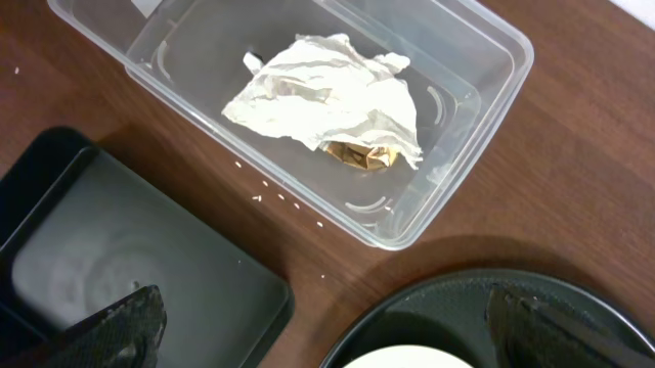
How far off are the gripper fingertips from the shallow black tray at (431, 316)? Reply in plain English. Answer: Straight-line range from the fingertips to the shallow black tray at (431, 316): 25 cm.
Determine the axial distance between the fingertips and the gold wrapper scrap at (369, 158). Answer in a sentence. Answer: Depth-wise, along the approach, the gold wrapper scrap at (369, 158) lies in front of the fingers by 21 cm.
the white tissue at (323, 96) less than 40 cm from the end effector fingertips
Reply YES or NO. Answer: YES
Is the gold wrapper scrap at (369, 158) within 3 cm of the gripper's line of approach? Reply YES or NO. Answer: NO
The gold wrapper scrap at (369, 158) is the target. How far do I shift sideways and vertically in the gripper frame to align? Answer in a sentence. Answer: Aligning the claw with the gold wrapper scrap at (369, 158) in the gripper's own frame takes 4 cm right and 4 cm down.
